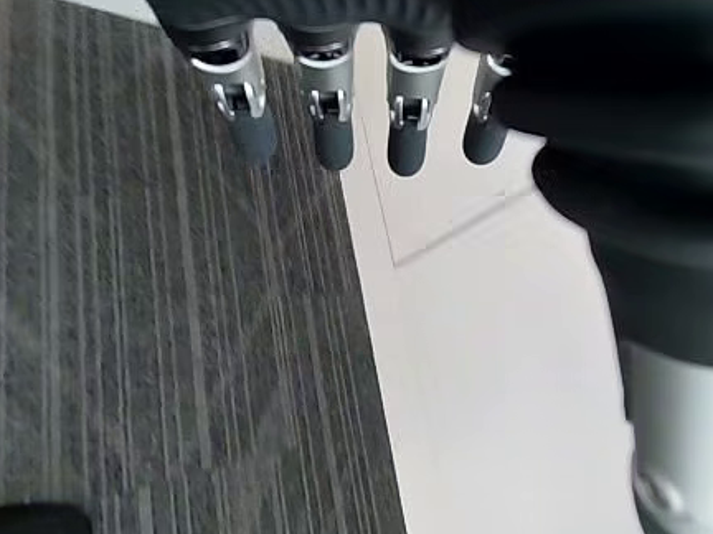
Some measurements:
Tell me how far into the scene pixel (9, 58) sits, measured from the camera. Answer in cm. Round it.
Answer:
63
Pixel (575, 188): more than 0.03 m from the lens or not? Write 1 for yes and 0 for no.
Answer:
1
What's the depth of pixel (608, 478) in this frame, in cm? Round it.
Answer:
47
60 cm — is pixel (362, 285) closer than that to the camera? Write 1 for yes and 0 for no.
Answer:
0
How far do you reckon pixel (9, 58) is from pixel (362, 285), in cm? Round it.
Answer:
52
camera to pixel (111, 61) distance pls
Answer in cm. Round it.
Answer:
69
